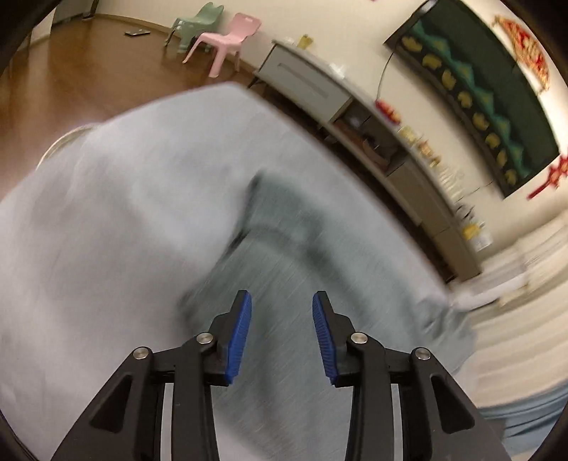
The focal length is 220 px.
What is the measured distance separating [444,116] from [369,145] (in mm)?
615

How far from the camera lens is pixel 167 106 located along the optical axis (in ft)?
0.929

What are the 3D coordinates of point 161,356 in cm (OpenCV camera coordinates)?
(-4.7, 4.5, 6.9)

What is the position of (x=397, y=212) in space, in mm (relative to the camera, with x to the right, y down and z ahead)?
(833, -217, 1393)

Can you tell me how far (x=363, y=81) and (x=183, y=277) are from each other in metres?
1.573

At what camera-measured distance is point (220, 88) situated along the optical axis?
1.223ft

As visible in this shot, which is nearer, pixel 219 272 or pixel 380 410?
pixel 380 410

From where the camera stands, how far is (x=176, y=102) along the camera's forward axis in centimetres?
29.6

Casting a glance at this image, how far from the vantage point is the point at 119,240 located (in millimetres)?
182

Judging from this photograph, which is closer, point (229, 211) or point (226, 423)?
point (226, 423)

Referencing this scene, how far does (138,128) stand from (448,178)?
1.732 m

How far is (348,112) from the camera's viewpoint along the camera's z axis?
117.8 cm

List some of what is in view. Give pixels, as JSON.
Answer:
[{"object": "grey cloth", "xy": [302, 255]}]

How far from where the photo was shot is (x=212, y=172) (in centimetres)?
27.7

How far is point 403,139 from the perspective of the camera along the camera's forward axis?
109.6 cm

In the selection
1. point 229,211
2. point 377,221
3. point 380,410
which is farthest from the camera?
point 377,221

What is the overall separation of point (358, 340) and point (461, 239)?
168.7cm

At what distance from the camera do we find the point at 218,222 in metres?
0.253
